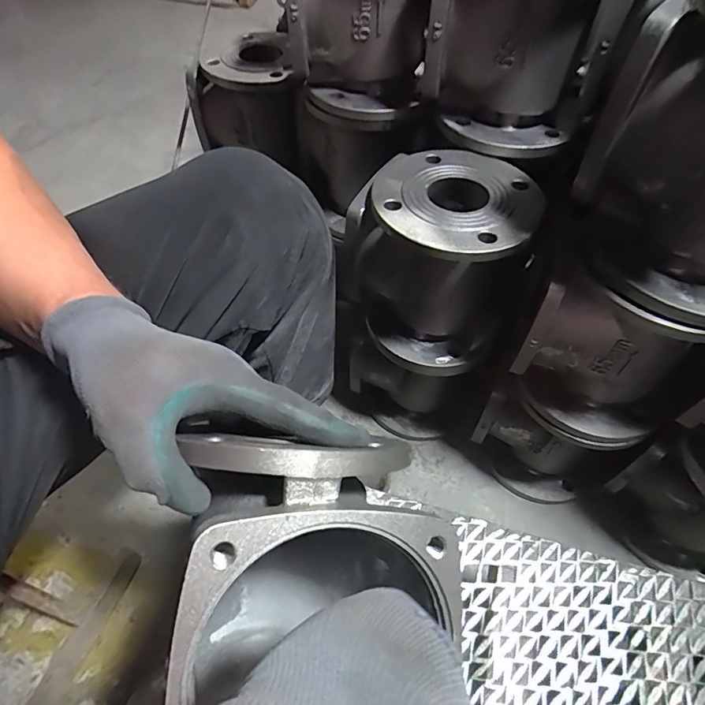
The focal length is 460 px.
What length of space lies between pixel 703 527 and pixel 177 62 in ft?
6.20

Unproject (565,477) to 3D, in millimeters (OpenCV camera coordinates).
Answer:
(310, 182, 671)

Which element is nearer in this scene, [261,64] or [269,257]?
[269,257]

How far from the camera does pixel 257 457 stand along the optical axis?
239 millimetres

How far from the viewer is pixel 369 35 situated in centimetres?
51.5

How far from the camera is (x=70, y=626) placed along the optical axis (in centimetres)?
57.1

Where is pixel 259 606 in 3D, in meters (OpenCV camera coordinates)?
(-0.073, 0.201, 0.364)

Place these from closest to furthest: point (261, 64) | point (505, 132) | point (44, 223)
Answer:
point (44, 223) → point (505, 132) → point (261, 64)

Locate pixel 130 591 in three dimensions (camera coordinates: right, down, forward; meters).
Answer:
(-0.283, 0.304, 0.588)

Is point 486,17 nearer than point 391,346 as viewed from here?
Yes

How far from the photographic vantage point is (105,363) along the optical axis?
0.825ft

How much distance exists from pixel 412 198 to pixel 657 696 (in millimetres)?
490

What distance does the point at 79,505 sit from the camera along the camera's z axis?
66.6cm

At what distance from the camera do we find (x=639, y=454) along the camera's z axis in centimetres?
55.9

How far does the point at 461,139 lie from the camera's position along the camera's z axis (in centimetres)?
53.0

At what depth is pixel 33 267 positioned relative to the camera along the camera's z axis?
290 mm

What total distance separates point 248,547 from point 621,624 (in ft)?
1.26

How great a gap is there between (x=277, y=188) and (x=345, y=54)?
30.8cm

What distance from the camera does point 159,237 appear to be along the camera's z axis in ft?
1.07

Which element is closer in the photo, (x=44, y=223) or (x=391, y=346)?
(x=44, y=223)

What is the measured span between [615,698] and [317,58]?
71.0 centimetres

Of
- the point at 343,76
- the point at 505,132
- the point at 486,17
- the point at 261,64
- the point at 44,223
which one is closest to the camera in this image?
the point at 44,223

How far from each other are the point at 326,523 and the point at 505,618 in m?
0.28
